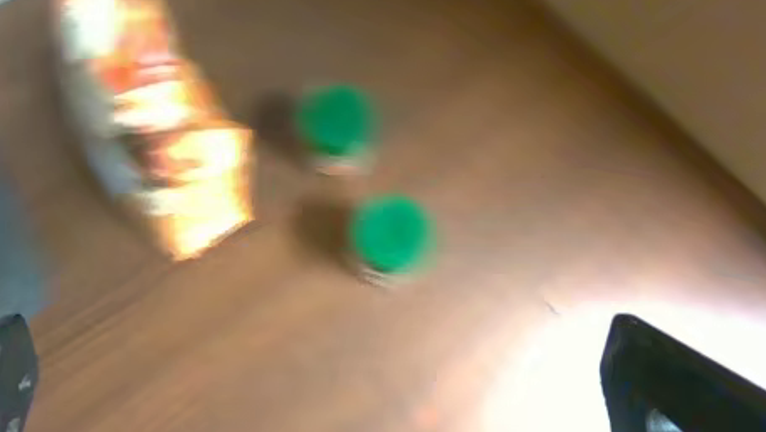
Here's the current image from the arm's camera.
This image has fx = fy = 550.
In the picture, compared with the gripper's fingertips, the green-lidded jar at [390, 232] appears higher.
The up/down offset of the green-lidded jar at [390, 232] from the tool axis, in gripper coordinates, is 19 cm down.
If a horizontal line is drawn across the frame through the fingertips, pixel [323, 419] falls below it.
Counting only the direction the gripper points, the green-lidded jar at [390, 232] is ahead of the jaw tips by 31 cm.
